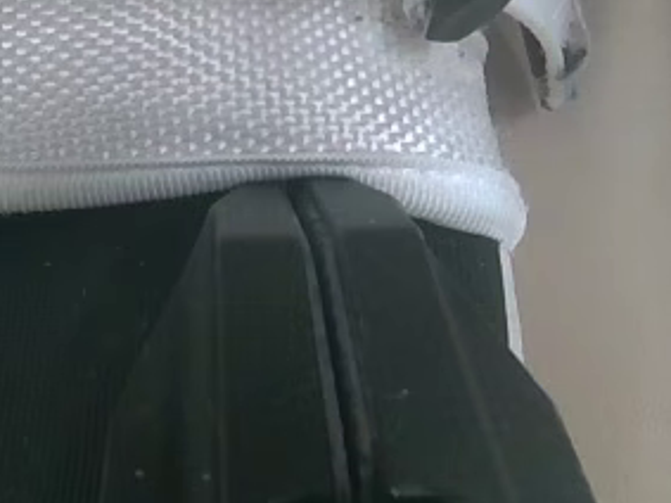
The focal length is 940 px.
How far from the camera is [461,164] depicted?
0.323 ft

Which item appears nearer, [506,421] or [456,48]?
[506,421]

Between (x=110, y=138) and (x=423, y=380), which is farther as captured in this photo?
(x=110, y=138)

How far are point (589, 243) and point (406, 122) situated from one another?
0.126ft

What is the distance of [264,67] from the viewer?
0.300 feet

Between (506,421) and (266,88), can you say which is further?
(266,88)

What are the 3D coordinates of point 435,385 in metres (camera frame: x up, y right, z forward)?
(-0.009, 0.006, 0.062)

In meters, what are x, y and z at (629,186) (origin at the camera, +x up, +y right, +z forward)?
(0.009, 0.038, 0.127)

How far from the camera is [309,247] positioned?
0.07 m

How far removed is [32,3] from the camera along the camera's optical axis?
0.09m

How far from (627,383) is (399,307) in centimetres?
5.6

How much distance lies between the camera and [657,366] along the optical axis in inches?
4.51

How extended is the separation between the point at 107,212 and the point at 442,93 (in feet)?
0.12

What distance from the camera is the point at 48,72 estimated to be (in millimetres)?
90

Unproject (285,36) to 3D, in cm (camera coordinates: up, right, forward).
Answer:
(2.2, -0.5, 9.3)

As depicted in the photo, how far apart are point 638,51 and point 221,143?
7.7 cm

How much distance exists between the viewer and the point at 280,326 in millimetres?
65

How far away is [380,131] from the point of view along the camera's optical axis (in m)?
0.09

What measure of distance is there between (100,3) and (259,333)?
4.6 cm

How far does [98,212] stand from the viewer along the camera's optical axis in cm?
9.1
